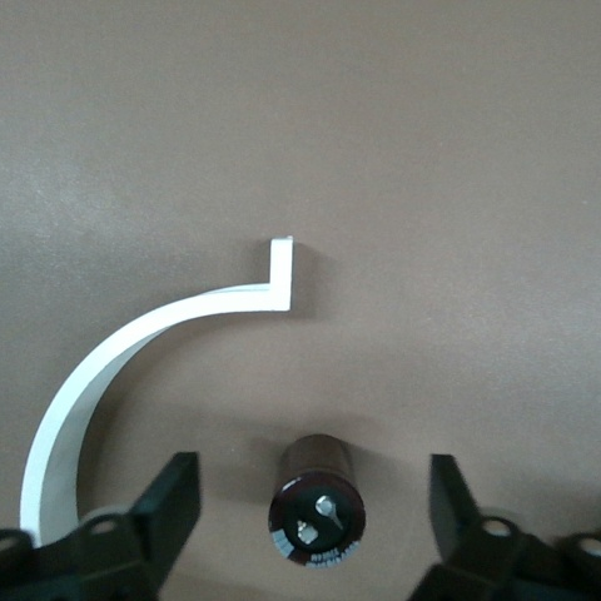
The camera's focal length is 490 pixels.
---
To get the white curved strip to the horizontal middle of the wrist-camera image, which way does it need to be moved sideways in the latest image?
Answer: Right.
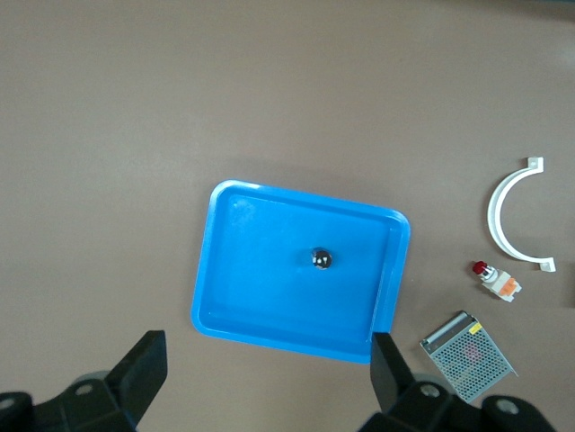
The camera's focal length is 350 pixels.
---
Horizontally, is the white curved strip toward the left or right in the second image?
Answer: Right.
